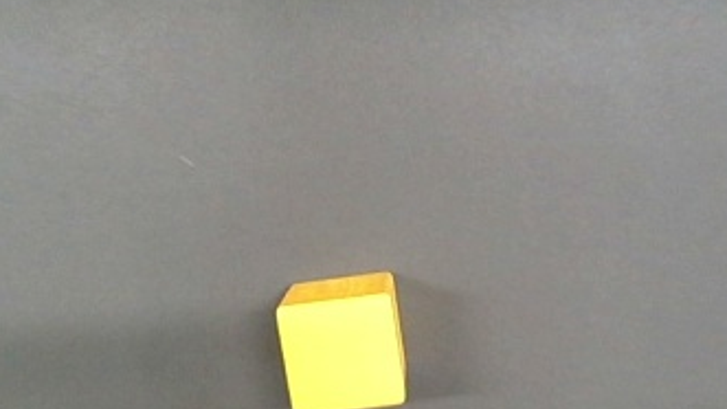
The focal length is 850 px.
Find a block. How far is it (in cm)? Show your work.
Location: (341, 324)
Edges: (281, 353), (401, 336)
Apparent size = sqrt((401 - 281)^2 + (353 - 336)^2) = 121 px
True size: about 5.2 cm
Depth = focal length * true size / apparent size = 850 * 5.2 / 121 = 36.5 cm
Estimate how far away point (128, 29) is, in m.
0.394
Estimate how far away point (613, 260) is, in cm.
40.9
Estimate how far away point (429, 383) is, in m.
0.419
